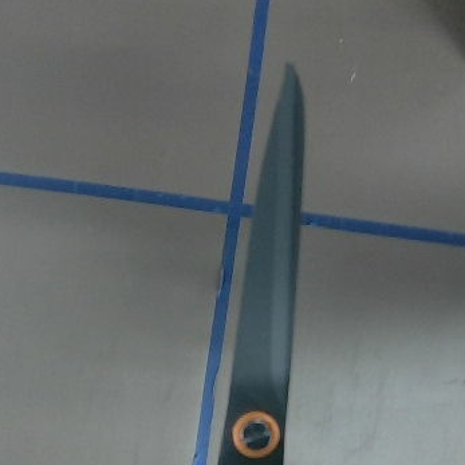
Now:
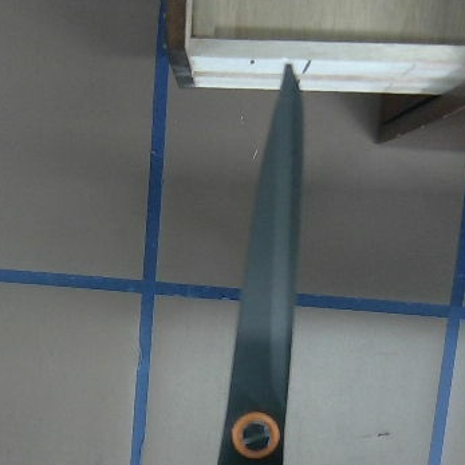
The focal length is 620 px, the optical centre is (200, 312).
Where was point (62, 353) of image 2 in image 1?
[142, 272]
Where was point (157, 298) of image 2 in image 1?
[243, 220]
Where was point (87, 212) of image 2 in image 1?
[179, 130]
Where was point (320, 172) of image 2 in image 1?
[417, 100]
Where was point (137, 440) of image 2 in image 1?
[212, 368]
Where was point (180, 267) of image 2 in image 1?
hidden
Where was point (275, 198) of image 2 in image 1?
moved
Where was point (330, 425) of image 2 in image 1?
[415, 366]
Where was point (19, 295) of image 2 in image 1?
[104, 211]
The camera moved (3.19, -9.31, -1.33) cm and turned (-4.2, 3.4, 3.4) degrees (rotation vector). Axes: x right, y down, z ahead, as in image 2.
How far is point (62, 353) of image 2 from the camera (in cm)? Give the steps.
In image 1: (142, 272)
Lens distortion: small
Without the rotation = (142, 272) rotated by (4.2, -3.4, -3.4) degrees = (100, 230)
Parallax in y = 230 − 353 = -123 px
Pixels from centre = 230 − 312 = -82 px
Depth = (focal length × move down − pixels from centre × move ahead) / parallax = (620 × (-9.31) − (-82) × (-1.33)) / (-123) = (-5772.2 − 109.06) / (-123) = -5881.26 / (-123) = 47.8 cm
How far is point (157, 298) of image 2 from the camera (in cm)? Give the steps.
In image 1: (243, 220)
Lens distortion: small
Without the rotation = (243, 220) rotated by (4.2, -3.4, -3.4) degrees = (200, 172)
Parallax in y = 172 − 298 = -126 px
Pixels from centre = 172 − 312 = -140 px
Depth = (focal length × move down − pixels from centre × move ahead) / parallax = (620 × (-9.31) − (-140) × (-1.33)) / (-126) = (-5772.2 − 186.2) / (-126) = -5958.4 / (-126) = 47.3 cm
